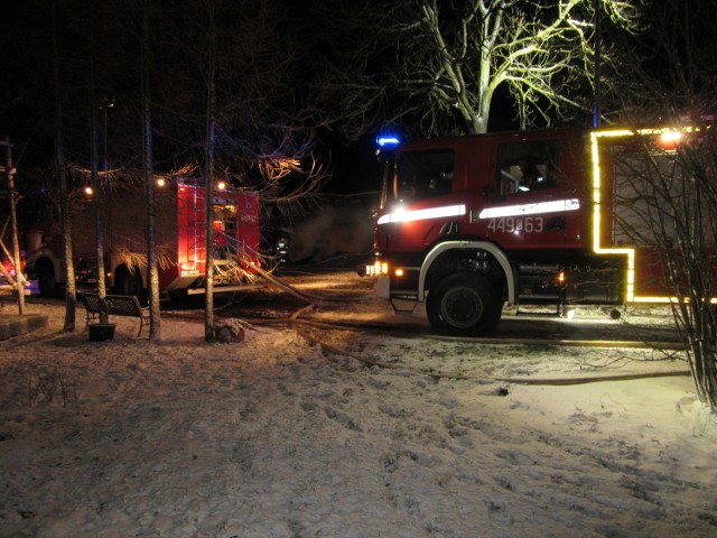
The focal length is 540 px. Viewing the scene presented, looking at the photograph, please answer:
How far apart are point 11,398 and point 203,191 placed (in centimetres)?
740

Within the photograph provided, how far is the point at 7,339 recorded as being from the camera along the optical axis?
8289 mm

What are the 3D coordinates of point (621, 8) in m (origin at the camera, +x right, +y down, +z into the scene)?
(6.90, -6.84, 14.30)

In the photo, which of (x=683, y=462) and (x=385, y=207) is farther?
(x=385, y=207)

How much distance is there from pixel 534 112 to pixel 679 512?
57.0 ft

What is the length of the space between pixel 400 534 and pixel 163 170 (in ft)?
40.2

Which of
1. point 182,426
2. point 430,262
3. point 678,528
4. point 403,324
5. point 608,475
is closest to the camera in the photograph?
point 678,528

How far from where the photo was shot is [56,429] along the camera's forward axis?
4.47 metres

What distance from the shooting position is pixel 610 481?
11.7ft

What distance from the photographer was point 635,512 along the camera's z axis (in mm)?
3188

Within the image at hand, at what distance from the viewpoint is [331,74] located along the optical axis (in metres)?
16.0

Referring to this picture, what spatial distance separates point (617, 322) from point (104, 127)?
1081 cm

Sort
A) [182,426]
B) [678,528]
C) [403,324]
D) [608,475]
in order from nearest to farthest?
[678,528], [608,475], [182,426], [403,324]

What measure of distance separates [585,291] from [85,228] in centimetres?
1218

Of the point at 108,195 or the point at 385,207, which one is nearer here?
the point at 385,207

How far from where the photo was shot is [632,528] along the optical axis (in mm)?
3027

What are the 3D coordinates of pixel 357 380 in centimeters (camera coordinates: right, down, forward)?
(-1, 124, 604)

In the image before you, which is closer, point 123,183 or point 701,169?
point 701,169

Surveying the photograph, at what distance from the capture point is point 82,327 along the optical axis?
9680 millimetres

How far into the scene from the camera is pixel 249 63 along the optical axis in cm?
866

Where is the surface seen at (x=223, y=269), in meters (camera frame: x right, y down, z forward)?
(-2.95, 0.01, 11.88)

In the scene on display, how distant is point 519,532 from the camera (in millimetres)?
2969

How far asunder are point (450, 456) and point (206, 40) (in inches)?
269
